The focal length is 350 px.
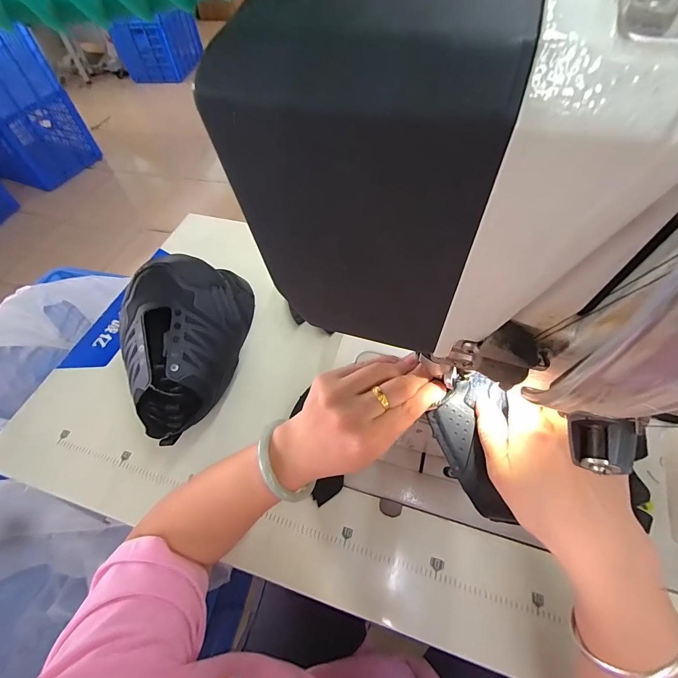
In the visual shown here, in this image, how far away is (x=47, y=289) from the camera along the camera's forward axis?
78.5cm

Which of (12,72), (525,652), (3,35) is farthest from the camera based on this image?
(12,72)

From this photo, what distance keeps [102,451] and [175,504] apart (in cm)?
21.9

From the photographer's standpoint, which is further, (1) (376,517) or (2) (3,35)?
(2) (3,35)

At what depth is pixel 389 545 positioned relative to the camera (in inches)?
15.35

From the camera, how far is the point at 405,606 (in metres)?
0.363

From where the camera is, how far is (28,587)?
2.309 feet

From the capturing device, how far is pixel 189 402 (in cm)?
42.1

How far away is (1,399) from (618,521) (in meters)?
1.104

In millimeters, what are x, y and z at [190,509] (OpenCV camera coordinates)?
(-130, 149, 309)

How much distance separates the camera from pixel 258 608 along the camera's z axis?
489 millimetres

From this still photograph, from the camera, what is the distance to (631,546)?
0.205 m

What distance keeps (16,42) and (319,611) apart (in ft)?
8.999

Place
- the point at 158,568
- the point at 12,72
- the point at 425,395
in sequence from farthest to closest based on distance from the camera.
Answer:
the point at 12,72 > the point at 158,568 > the point at 425,395

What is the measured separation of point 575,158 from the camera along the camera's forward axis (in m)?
0.071

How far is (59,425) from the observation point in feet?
1.580

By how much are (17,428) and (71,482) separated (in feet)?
0.394

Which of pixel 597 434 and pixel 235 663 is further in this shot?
pixel 235 663

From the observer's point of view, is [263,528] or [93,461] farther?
[93,461]

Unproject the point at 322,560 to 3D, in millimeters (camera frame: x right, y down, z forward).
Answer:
(-18, 241, 384)

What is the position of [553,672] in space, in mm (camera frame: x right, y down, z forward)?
(193, 300, 318)

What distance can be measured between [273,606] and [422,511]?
263 mm

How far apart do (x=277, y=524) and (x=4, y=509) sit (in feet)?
1.542
